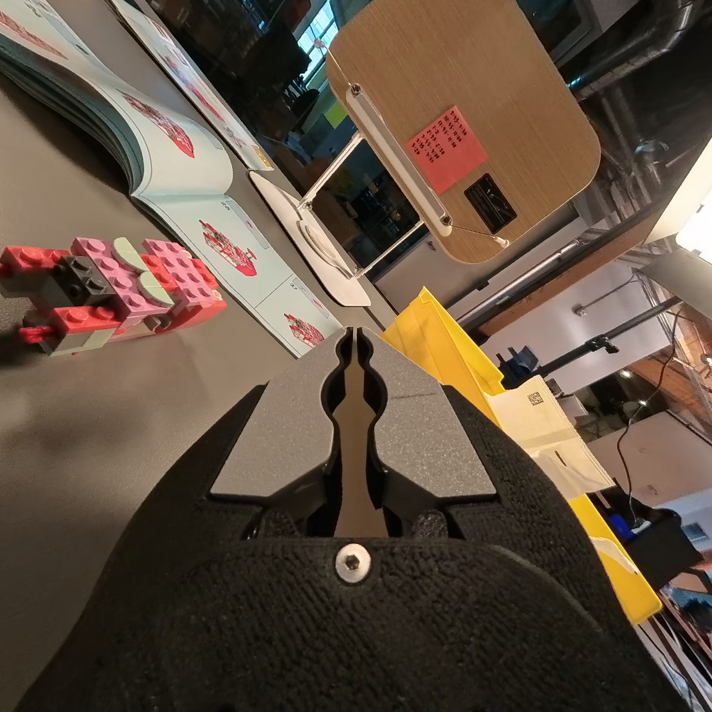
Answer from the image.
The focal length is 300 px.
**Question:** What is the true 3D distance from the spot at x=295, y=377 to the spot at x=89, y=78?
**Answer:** about 21.8 cm

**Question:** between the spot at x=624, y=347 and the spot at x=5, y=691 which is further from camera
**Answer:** the spot at x=624, y=347

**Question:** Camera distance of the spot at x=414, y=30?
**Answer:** about 36.8 cm

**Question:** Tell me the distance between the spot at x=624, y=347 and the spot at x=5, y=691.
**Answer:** about 620.3 cm

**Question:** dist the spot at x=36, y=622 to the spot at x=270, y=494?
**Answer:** about 7.4 cm

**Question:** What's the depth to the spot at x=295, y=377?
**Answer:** about 10.0 cm

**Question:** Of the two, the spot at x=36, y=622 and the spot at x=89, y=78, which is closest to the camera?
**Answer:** the spot at x=36, y=622

